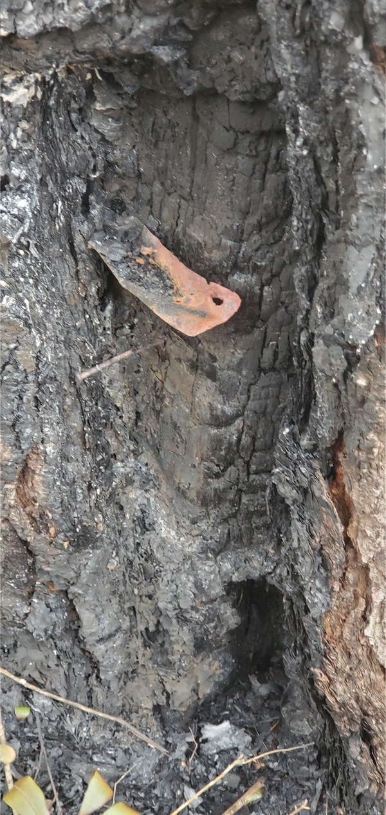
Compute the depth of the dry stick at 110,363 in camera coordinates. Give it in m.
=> The dry stick at 110,363 sits about 0.691 m away.
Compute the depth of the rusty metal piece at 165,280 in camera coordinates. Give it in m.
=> The rusty metal piece at 165,280 sits about 0.640 m away.
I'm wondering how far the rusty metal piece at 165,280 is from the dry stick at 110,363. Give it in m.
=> Looks like 0.089 m.
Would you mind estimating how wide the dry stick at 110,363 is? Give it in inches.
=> It's about 0.2 in across.
